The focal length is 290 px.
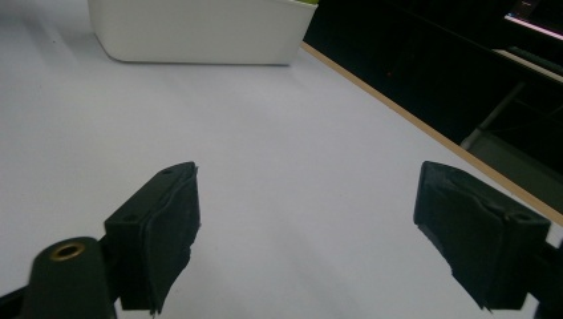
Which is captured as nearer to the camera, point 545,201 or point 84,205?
point 84,205

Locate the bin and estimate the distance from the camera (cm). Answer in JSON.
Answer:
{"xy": [198, 31], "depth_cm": 32.9}

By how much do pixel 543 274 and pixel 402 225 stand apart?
0.195 metres

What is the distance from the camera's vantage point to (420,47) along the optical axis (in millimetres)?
1469

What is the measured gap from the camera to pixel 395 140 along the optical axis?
1.235 ft

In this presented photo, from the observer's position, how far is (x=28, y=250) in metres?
0.145

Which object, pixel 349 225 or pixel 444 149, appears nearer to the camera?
pixel 349 225

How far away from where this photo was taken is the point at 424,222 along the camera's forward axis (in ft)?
0.307

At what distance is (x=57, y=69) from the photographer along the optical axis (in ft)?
0.869

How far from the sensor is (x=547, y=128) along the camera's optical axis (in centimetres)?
153.4

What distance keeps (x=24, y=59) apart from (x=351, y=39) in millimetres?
1565

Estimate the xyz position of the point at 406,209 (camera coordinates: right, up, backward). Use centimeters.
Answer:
(11.8, -4.7, -27.0)

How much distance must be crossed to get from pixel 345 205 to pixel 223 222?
10.8 centimetres

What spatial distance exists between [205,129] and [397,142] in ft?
0.806

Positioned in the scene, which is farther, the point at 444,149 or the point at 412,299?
the point at 444,149

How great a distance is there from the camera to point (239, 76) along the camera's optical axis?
376mm

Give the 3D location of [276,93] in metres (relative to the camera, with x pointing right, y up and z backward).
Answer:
(-0.005, 0.084, -0.372)

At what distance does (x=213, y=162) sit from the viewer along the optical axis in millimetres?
237
